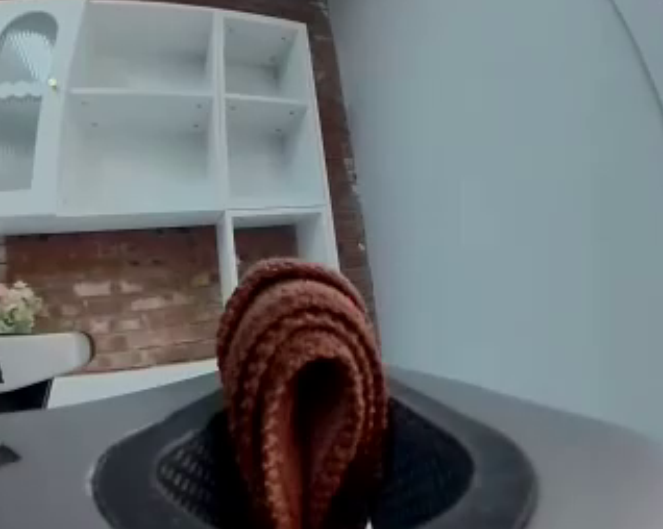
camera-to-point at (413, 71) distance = 923 mm
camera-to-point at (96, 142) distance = 810 mm
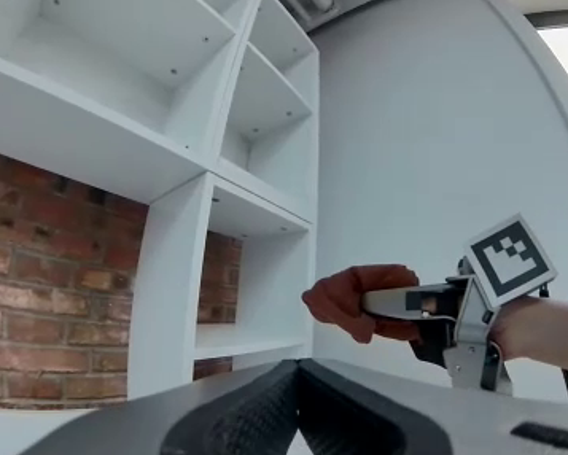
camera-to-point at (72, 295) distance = 394 mm
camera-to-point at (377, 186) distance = 833 mm
